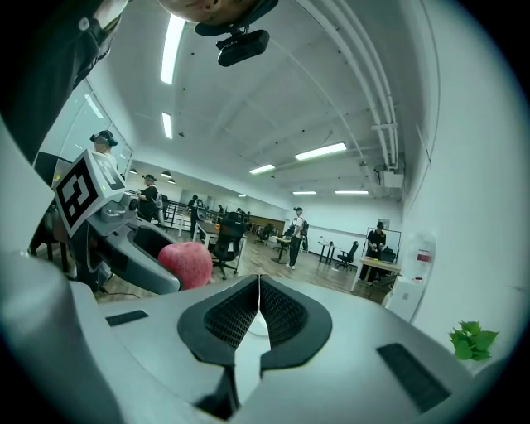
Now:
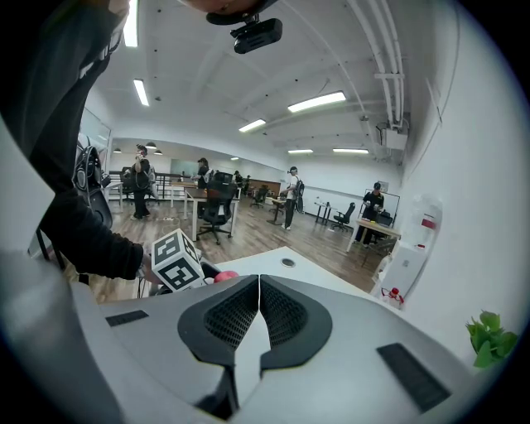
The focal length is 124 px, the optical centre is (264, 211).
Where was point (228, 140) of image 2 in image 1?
[239, 179]
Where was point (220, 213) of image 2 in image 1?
[230, 249]
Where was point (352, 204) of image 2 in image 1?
[355, 242]
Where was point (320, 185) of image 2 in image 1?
[324, 224]
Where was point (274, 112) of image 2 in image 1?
[282, 158]
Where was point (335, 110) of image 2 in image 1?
[336, 156]
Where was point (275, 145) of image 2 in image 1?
[281, 186]
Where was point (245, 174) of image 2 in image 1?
[249, 210]
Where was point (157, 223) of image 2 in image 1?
hidden
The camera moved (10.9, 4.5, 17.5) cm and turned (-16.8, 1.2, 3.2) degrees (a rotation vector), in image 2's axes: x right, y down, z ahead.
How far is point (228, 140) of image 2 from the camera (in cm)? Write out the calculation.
Same point in image 1: (239, 179)
Lens distortion: too large to triangulate
Depth by eye ≈ 453.2 cm
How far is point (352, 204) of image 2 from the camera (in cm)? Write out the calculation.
Same point in image 1: (355, 242)
Lens distortion: too large to triangulate
Depth by eye ≈ 440.8 cm
